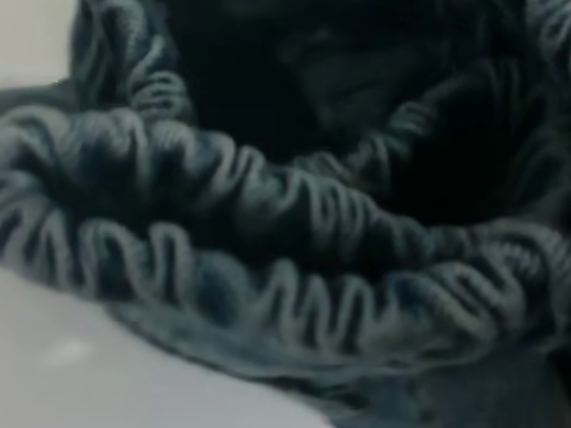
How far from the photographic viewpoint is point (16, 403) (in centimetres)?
29.2

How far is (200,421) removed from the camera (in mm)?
310

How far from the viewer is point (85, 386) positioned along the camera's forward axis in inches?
11.82

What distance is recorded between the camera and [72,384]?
299mm

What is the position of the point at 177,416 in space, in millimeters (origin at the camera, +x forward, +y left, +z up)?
(308, 40, -75)

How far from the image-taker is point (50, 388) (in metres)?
0.296

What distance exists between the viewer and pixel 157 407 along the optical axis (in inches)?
12.07

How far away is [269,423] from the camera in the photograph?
0.322 m

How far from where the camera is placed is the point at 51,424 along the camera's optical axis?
0.965 feet

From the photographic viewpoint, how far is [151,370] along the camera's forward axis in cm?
31.1

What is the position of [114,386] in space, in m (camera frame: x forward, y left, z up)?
(0.303, 0.062, -0.063)
